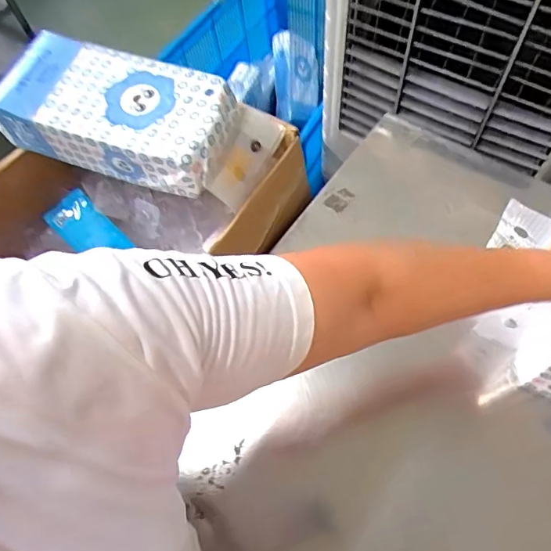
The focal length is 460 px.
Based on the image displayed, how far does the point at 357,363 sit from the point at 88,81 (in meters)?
0.572

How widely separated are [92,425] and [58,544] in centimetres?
5.1

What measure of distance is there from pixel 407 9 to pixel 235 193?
50.4cm

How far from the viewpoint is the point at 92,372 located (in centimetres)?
20.6

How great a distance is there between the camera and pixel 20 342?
19.9cm

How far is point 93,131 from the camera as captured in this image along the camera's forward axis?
634 millimetres

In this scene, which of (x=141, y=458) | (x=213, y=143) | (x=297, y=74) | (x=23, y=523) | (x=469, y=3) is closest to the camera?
(x=23, y=523)

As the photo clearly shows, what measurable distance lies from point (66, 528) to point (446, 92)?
97.6cm

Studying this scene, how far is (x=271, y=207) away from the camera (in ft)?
2.317

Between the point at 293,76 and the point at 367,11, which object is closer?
the point at 367,11

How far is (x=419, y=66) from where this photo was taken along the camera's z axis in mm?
921

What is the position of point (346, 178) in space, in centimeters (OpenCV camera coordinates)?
(11.7, -15.9, 75.9)

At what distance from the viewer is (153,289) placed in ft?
0.790

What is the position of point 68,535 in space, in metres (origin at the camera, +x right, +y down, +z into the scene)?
(-0.092, 0.115, 0.205)

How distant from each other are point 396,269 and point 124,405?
0.226m

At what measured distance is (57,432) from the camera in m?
0.203

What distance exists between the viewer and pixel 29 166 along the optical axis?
0.759 m

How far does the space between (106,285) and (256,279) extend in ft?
0.317

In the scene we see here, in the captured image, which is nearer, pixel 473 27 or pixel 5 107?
pixel 5 107

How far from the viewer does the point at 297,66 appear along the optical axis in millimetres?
1799

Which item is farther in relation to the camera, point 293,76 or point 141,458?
point 293,76

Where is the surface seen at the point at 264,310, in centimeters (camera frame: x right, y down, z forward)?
(-0.6, 2.2, 28.5)

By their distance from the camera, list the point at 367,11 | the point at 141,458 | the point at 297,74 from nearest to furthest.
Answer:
the point at 141,458, the point at 367,11, the point at 297,74
